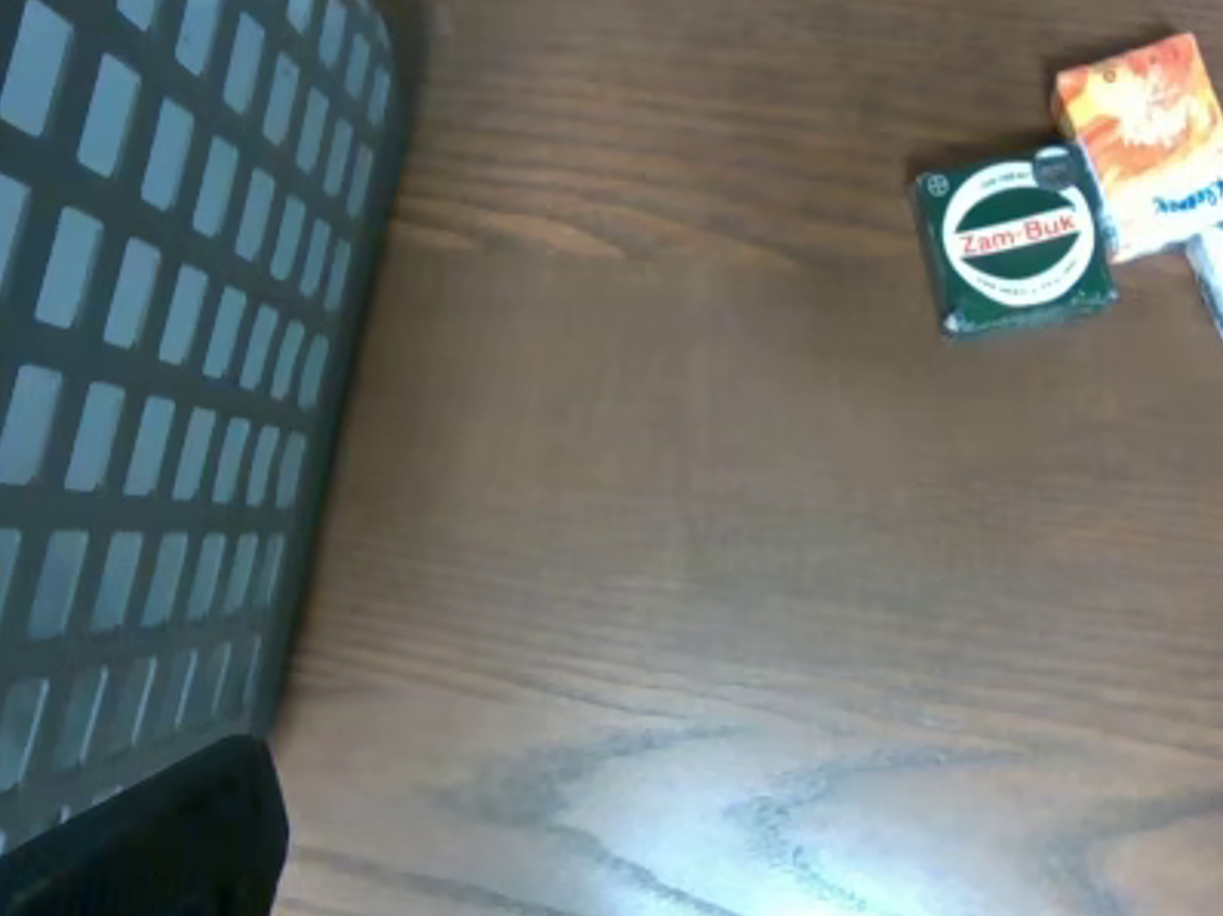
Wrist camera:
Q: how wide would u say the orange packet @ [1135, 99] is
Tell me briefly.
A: Probably around 49 millimetres.
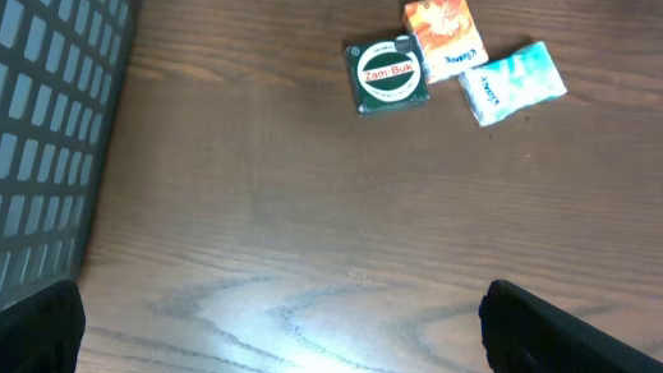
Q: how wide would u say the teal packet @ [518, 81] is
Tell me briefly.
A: Probably around 44 millimetres.
